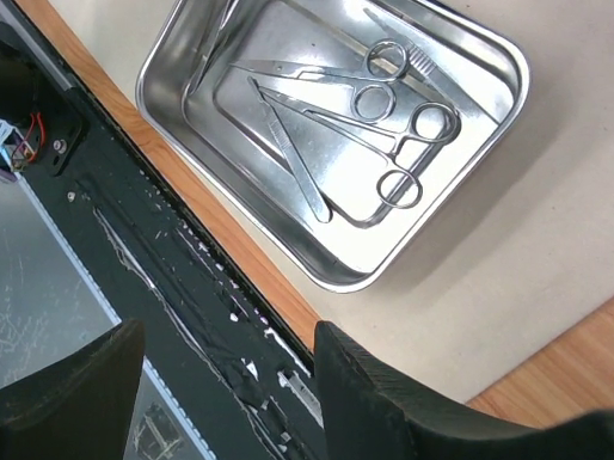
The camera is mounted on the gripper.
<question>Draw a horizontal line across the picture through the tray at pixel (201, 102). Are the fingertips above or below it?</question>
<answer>Below</answer>
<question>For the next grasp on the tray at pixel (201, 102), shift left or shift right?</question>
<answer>Left</answer>
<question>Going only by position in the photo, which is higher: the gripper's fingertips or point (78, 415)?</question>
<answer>The gripper's fingertips</answer>
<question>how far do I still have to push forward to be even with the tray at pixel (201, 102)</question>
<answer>Approx. 0.27 m</answer>
